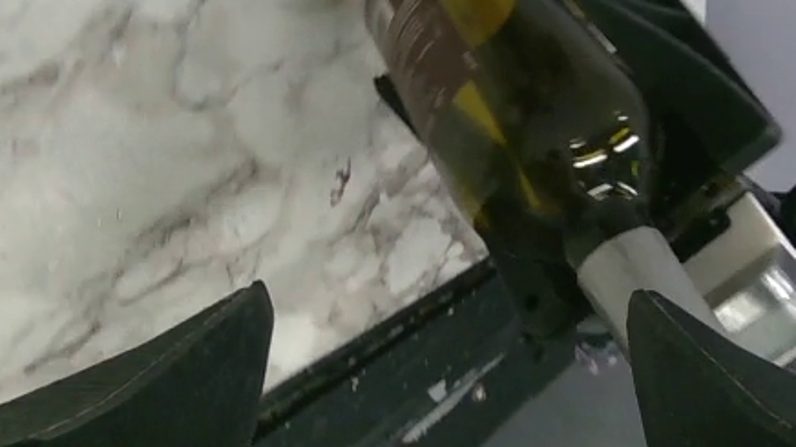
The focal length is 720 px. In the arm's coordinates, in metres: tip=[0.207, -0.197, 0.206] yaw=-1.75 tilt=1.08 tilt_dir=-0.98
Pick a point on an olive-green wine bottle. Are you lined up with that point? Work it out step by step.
Olive-green wine bottle: pixel (530, 117)
Where the gripper would land if lowered vertically: (40, 199)
Error right in the picture ≈ 0.079 m
Error up in the picture ≈ 0.033 m
Picture right, in the arm's axes = (cos(yaw), sin(yaw)) = (cos(-1.75), sin(-1.75)) = (-0.178, -0.984)
Picture up, in the arm's axes = (-sin(yaw), cos(yaw)) = (0.984, -0.178)
Move = error right × picture right + error up × picture up = 0.079 × (-0.178, -0.984) + 0.033 × (0.984, -0.178) = (0.018, -0.084) m
Goal = tip + move = (0.207, -0.197) + (0.018, -0.084) = (0.225, -0.281) m
Length of the move = √(0.018² + (-0.084)²) = 0.086 m
Lined up (within 0.02 m)? 0.086 ≥ 0.02, so no
